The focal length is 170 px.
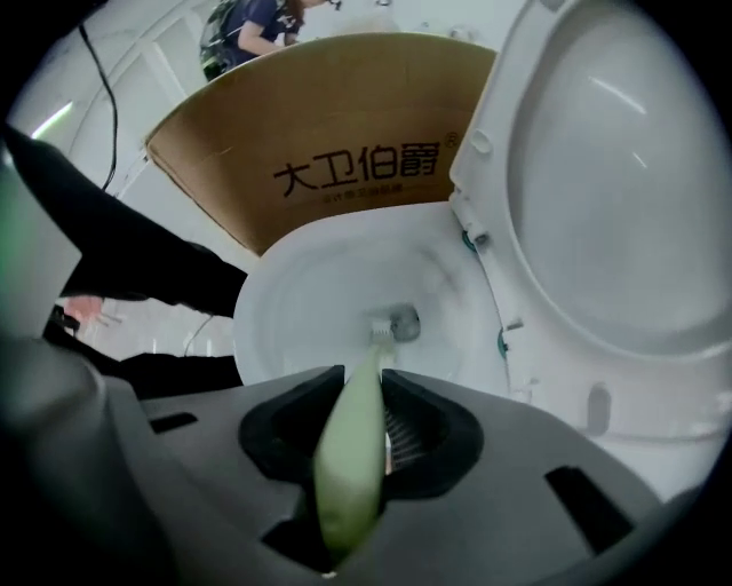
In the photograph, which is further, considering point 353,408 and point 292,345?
point 292,345

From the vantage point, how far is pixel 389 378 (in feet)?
0.31

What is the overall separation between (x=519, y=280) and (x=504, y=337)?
6.9 cm

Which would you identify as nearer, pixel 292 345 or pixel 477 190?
pixel 477 190

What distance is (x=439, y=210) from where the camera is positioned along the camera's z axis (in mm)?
277

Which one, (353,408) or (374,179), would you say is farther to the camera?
(374,179)

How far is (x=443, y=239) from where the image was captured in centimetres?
26.1

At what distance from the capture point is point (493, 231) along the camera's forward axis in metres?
0.19

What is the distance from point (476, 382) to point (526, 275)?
0.14 metres

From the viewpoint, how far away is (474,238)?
8.61 inches

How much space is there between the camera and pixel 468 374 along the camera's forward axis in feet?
0.62

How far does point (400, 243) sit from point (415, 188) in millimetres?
162

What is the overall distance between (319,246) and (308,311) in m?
0.13

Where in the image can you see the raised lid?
(618, 172)

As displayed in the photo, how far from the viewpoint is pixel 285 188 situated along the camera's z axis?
31.7 centimetres

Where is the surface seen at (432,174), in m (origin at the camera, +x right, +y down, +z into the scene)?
(0.147, -0.250, 0.324)

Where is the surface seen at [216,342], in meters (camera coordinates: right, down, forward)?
(-0.691, 0.252, 0.634)

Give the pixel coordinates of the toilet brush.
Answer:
[350, 458]

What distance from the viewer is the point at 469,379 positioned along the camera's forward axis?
0.19 m
